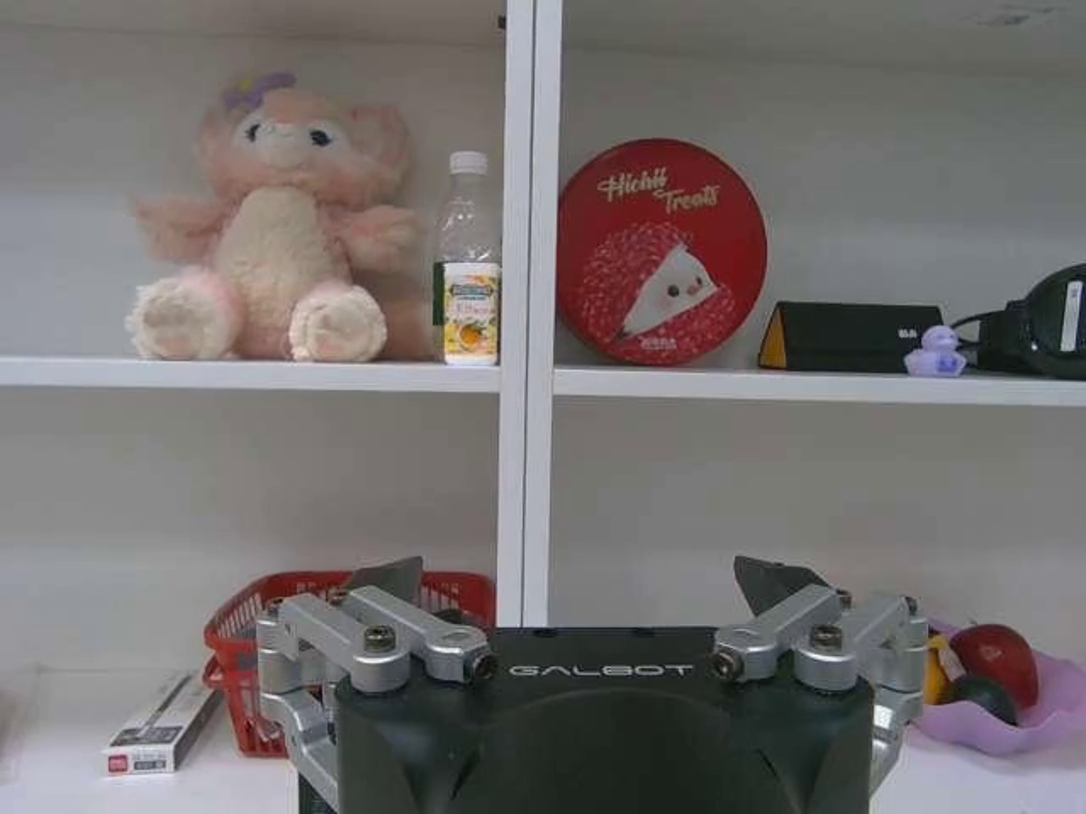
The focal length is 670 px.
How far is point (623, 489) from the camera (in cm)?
74.3
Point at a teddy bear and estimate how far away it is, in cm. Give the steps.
Location: (296, 255)
Edges: (135, 214), (416, 220)
Apparent span = √((416 − 135)² + (220 − 214)²) = 281 px
True span ≈ 24.3 cm
Distance from the camera = focal length × true span ÷ apparent span = 670 × 24.3 ÷ 281 = 57.9 cm
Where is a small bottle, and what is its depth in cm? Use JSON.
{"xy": [469, 236], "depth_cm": 56.2}
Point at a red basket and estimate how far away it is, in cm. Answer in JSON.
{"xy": [447, 589], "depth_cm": 72.6}
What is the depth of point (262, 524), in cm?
71.9
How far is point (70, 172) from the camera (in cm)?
67.2
